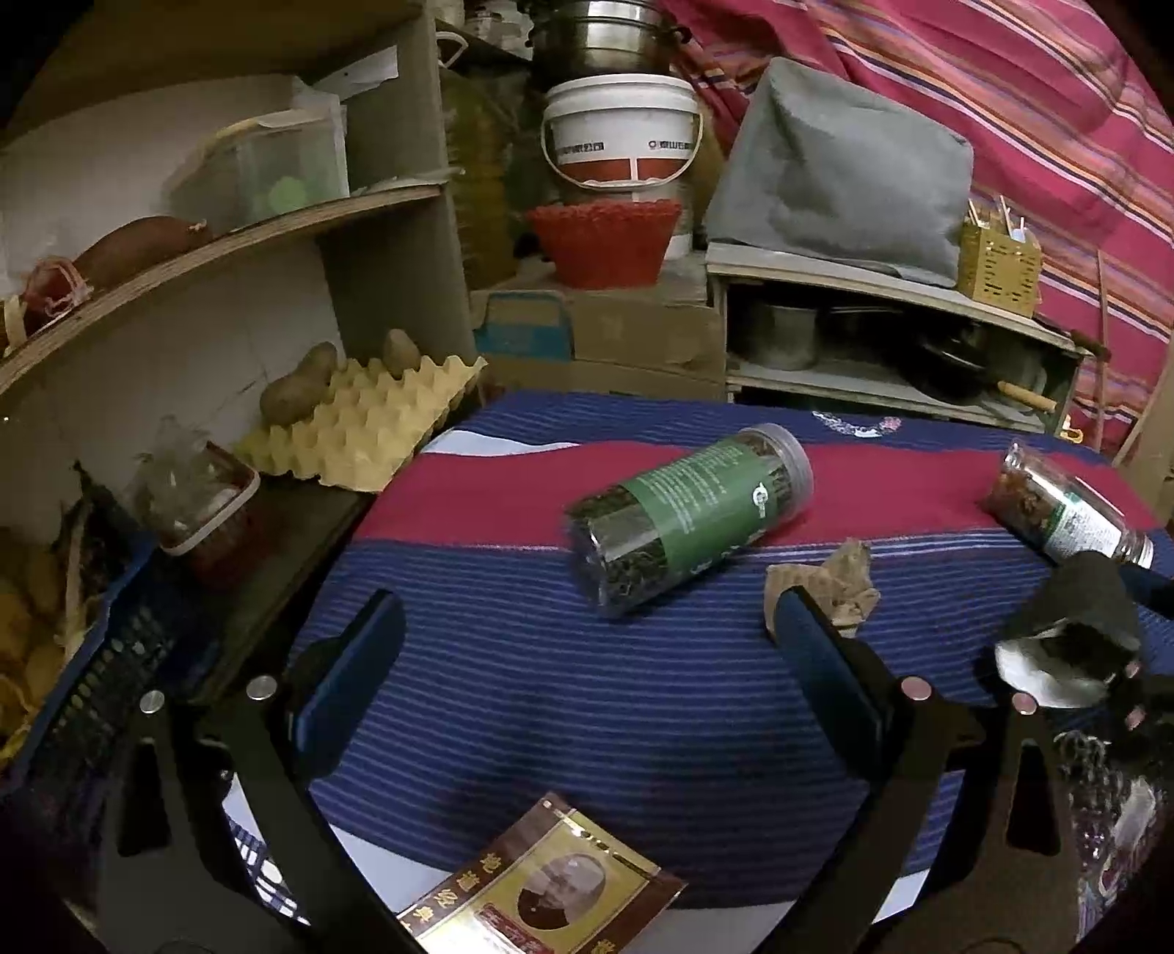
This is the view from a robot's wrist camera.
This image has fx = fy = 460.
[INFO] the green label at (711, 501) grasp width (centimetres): 5.0
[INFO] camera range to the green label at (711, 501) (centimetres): 20.1
